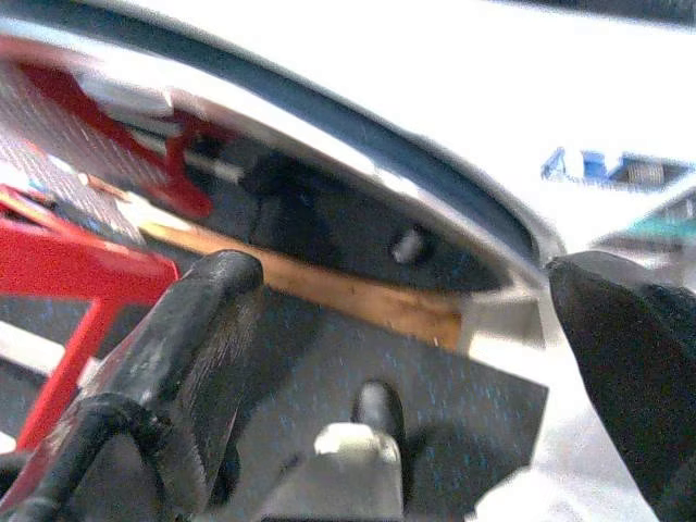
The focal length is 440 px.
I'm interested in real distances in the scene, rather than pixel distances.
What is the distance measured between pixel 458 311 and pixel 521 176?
508mm

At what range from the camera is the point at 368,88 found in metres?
0.165

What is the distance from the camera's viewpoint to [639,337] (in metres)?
0.070

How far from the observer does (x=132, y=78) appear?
19.1cm

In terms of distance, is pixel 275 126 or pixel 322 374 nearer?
pixel 275 126

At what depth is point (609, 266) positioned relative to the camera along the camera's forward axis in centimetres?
8.4

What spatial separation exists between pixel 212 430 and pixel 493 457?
2.033ft

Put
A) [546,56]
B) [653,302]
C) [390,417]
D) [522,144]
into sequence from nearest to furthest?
[653,302] → [546,56] → [522,144] → [390,417]

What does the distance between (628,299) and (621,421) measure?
0.89 inches

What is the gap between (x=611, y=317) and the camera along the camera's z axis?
78 mm

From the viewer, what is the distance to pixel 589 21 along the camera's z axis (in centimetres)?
10.7

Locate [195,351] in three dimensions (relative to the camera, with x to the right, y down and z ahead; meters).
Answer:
(-0.022, 0.014, 0.062)

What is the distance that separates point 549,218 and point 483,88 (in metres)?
0.105

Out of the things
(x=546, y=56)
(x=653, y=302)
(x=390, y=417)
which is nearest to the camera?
(x=653, y=302)

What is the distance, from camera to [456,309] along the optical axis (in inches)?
26.63

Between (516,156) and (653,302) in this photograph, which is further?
(516,156)

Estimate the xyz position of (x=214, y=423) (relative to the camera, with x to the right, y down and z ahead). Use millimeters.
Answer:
(-21, 27, 70)

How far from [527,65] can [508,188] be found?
3.32 inches

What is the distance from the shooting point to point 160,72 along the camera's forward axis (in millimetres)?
180

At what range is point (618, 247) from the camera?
229mm

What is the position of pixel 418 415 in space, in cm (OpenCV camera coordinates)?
(9.7, 22.2, 61.2)

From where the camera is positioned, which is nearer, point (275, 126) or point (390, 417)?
point (275, 126)

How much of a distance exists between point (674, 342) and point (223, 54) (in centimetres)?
17.4
